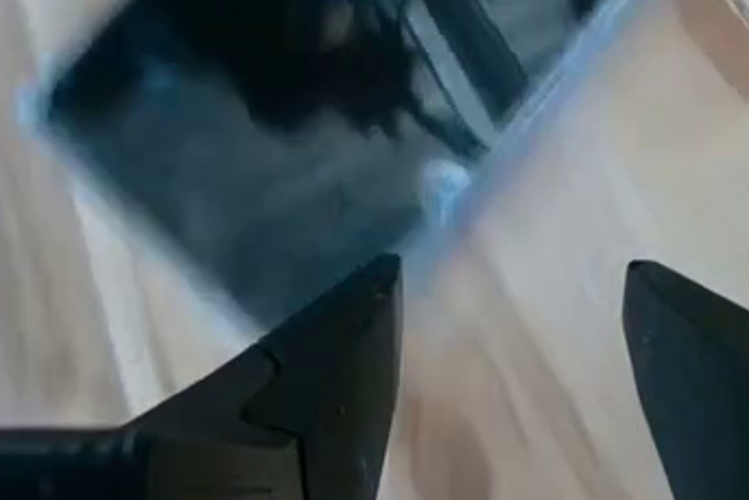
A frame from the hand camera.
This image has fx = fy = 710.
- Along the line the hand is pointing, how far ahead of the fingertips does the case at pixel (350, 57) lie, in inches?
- about 4.0 in
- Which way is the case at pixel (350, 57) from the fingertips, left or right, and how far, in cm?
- 4.3 cm to the left
